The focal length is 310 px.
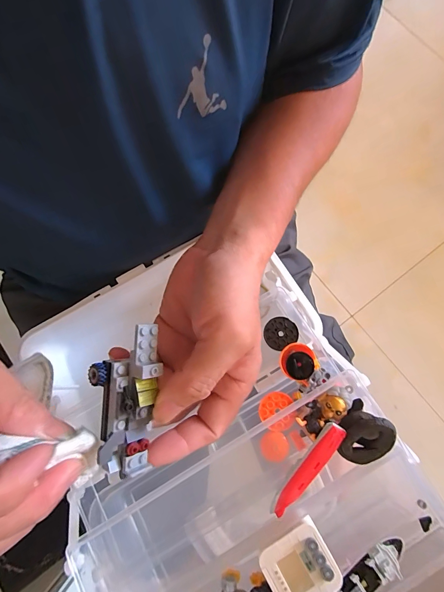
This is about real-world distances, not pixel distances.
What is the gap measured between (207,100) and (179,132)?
0.026m

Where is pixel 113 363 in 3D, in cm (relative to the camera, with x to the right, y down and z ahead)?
(-6.6, 4.1, 19.1)

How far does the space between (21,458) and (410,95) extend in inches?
50.79

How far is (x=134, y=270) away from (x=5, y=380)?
165 mm

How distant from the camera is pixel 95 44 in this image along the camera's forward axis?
0.476 ft

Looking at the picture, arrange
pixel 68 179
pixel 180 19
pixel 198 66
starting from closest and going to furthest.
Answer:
pixel 180 19, pixel 198 66, pixel 68 179

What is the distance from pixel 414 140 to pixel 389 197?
0.193 m

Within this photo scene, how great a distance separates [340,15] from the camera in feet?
0.746

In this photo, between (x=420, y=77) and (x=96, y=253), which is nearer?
(x=96, y=253)

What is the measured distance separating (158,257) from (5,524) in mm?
232

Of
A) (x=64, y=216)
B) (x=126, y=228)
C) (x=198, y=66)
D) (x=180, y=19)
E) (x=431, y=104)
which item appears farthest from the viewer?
(x=431, y=104)

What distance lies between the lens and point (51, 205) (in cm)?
21.2

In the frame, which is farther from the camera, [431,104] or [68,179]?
[431,104]

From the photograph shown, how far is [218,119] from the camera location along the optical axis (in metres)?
0.217

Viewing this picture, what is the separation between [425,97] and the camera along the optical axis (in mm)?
978

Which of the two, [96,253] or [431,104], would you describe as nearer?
[96,253]

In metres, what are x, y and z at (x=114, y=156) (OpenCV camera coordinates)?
(-0.067, -0.088, 0.197)

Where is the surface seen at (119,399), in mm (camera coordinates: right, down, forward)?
(-61, 61, 187)

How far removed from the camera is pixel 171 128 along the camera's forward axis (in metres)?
0.199

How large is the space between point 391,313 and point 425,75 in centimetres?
77.6

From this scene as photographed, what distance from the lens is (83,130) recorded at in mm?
176

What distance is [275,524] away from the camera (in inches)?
8.34

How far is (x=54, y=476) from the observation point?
16.4 cm
